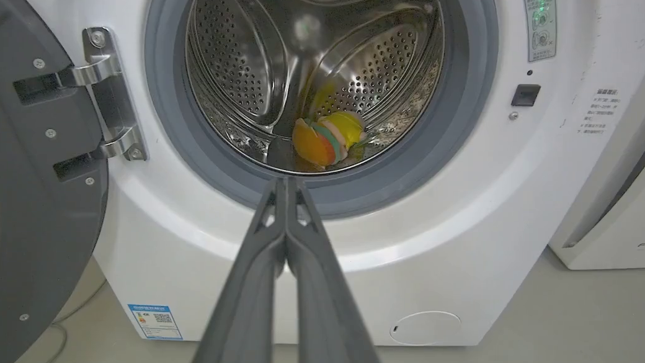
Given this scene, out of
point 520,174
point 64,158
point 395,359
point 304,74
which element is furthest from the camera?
point 304,74

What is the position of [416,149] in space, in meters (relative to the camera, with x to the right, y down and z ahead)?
(0.112, -0.038, 0.380)

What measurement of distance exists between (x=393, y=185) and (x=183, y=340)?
0.496 meters

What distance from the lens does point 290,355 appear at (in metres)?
0.547

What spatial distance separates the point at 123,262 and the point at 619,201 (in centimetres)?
89.7

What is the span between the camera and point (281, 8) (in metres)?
0.600

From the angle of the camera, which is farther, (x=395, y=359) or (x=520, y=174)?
(x=395, y=359)

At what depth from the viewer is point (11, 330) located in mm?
268

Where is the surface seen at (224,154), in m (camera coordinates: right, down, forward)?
(-0.134, -0.036, 0.401)

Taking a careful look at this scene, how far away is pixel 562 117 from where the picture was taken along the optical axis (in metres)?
0.316

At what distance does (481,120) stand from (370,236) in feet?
0.642

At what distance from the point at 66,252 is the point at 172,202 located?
0.121 meters

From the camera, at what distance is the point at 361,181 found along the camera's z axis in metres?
0.415

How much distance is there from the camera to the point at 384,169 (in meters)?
0.409

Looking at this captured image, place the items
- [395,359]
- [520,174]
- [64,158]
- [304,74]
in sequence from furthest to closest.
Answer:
[304,74]
[395,359]
[520,174]
[64,158]

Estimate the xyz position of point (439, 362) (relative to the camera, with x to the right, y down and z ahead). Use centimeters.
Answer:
(20.8, 32.5, 57.6)

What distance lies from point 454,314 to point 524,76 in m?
0.373

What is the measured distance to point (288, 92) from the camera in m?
0.696

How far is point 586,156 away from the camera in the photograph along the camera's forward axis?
1.119 feet

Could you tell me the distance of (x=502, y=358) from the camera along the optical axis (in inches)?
23.33

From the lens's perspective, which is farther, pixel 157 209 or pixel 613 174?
pixel 613 174

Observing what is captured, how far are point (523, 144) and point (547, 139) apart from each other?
0.022 metres
